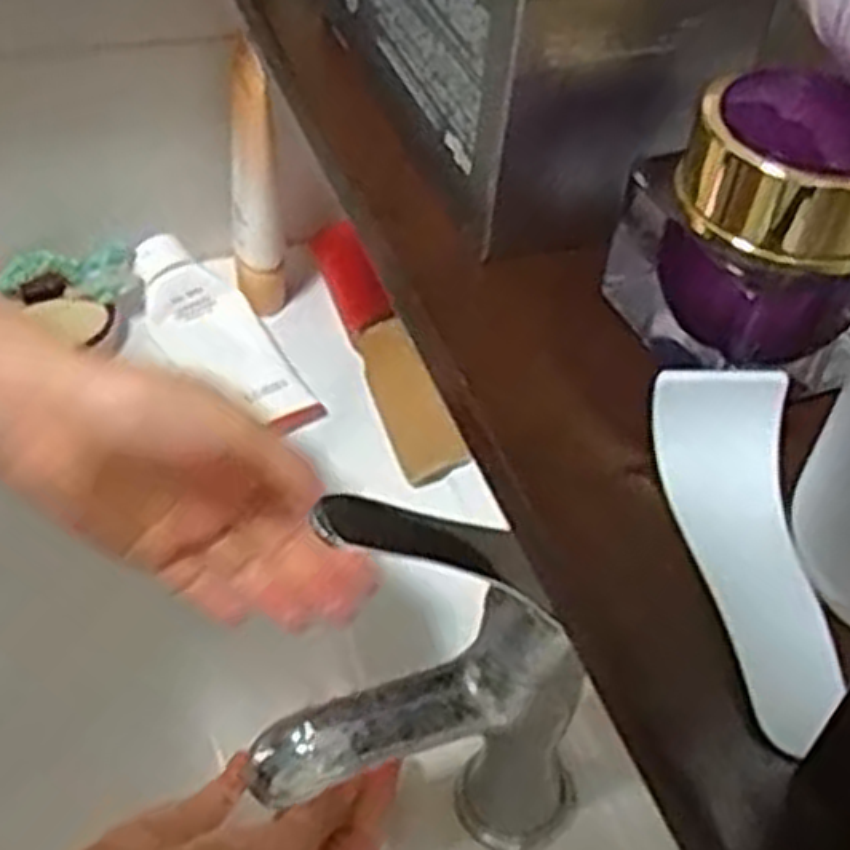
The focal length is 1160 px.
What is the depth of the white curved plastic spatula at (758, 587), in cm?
25.2
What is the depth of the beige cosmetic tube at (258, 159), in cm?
66.0
